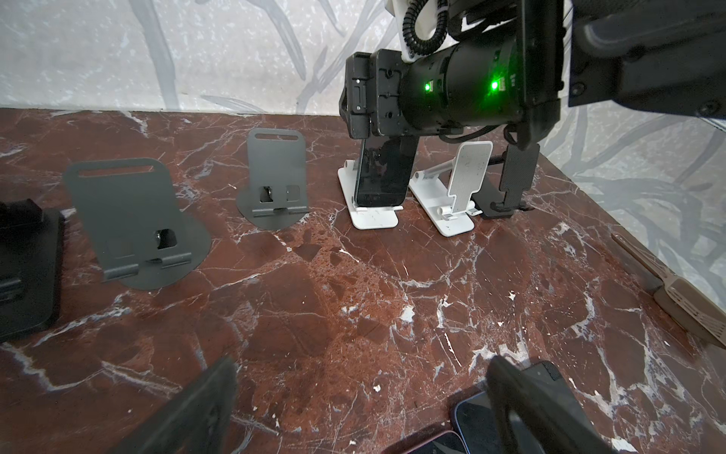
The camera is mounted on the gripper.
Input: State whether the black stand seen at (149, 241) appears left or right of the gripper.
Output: left
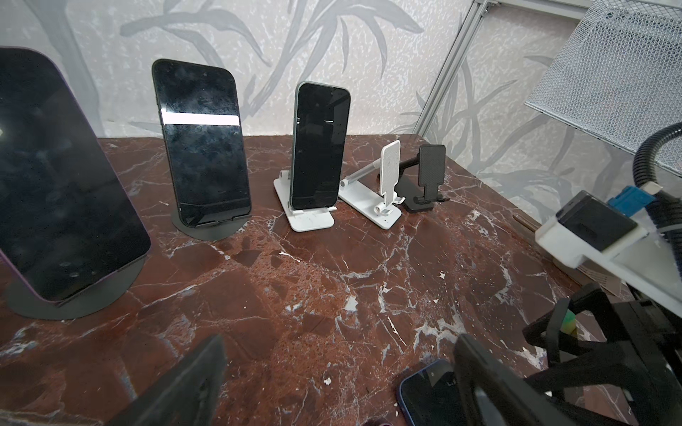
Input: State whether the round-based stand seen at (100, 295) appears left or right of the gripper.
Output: left
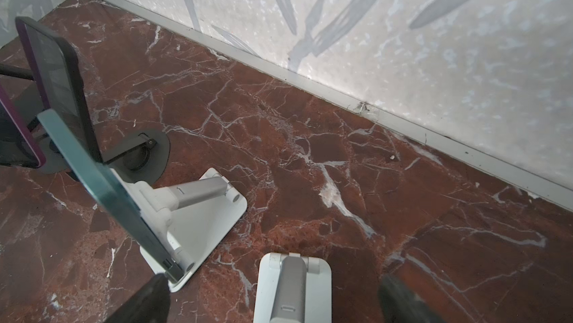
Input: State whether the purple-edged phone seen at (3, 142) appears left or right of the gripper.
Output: left
